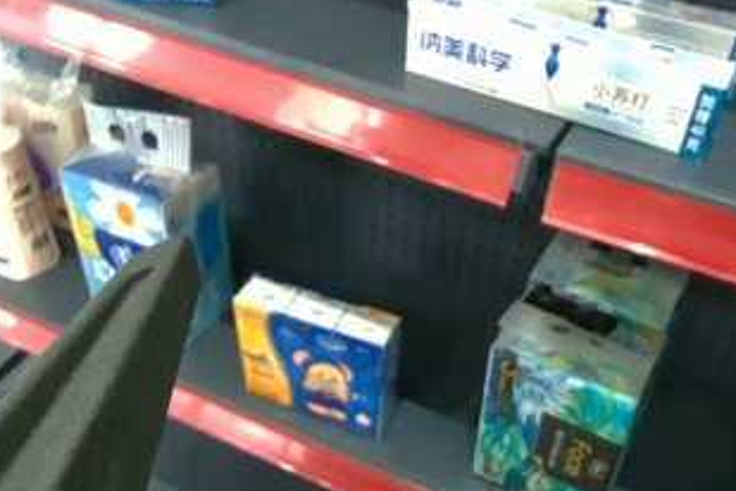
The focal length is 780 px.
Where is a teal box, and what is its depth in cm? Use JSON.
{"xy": [606, 280], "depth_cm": 73.8}
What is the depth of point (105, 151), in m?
0.806
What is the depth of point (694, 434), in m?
0.869
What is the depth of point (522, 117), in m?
0.527
